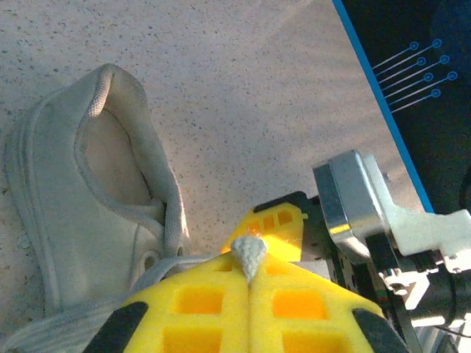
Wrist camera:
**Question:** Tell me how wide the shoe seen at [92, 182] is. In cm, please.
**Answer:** Just about 9.7 cm.

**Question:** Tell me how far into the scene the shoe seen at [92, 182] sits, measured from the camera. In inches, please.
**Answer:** 6.3 in or so.

